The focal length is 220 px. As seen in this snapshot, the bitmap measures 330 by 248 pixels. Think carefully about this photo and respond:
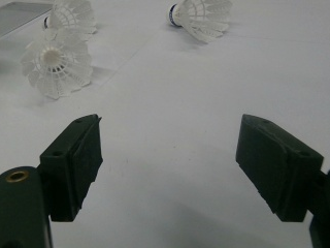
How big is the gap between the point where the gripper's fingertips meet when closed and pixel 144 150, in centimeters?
5.5

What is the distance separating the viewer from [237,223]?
0.409ft

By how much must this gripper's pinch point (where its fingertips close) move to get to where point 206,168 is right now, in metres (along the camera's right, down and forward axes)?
(0.026, 0.022, 0.037)

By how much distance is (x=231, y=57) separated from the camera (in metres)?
0.24

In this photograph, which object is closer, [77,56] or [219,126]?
[219,126]

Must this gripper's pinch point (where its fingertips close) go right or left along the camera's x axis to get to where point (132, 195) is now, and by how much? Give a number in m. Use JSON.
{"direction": "left", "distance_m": 0.022}

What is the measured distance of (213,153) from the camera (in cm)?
15.7

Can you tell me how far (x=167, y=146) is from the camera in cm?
16.4

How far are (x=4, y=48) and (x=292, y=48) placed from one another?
377 millimetres

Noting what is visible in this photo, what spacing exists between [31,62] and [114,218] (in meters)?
0.16

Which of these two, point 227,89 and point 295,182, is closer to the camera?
point 295,182

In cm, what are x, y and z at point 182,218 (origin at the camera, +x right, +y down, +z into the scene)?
(1.0, 5.4, 12.8)

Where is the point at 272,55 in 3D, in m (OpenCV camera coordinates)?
(0.109, -0.070, 0.234)

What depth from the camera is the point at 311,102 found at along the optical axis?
0.18m

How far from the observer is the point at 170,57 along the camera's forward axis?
24.8 centimetres

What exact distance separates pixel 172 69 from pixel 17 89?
0.17 m

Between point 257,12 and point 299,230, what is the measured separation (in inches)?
11.17

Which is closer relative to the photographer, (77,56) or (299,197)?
(299,197)

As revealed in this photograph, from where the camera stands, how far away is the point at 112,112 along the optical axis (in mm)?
194

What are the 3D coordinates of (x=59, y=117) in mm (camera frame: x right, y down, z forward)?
(-95, -6, 197)

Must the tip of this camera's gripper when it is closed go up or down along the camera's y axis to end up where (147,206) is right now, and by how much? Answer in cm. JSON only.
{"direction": "down", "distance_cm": 4.3}

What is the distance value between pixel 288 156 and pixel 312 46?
221mm

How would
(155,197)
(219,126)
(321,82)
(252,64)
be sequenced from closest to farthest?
(155,197) → (219,126) → (321,82) → (252,64)

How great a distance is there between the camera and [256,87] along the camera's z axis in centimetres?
20.1

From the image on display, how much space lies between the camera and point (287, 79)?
206 mm

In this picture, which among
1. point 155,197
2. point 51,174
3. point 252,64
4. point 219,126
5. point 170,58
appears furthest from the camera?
point 170,58

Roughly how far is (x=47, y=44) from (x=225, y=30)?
197mm
